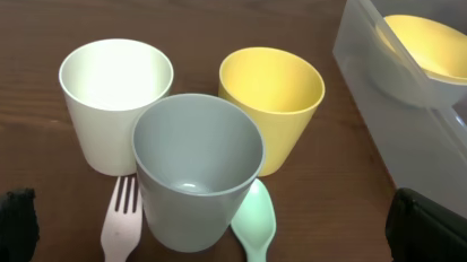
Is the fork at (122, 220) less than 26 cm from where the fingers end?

yes

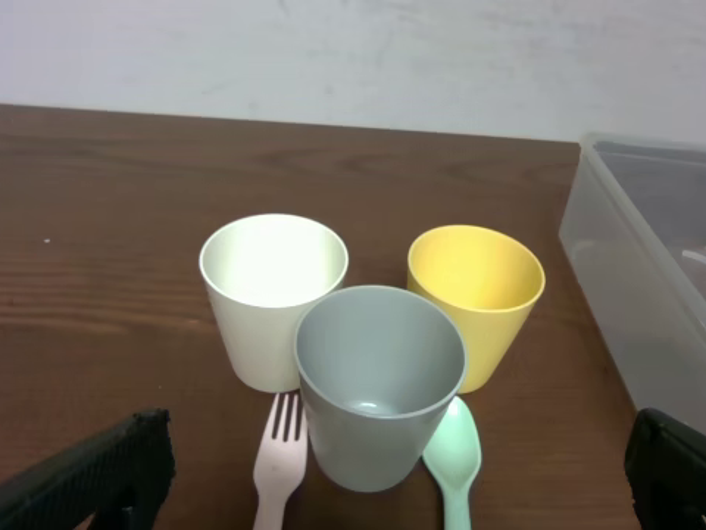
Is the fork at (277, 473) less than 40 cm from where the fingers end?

yes

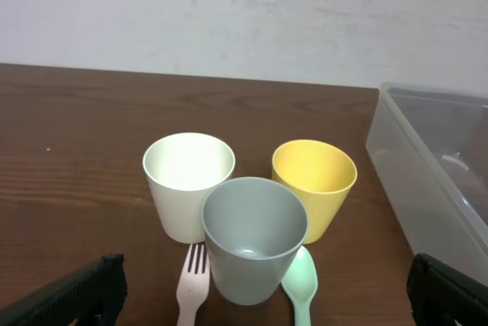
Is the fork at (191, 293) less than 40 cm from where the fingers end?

yes

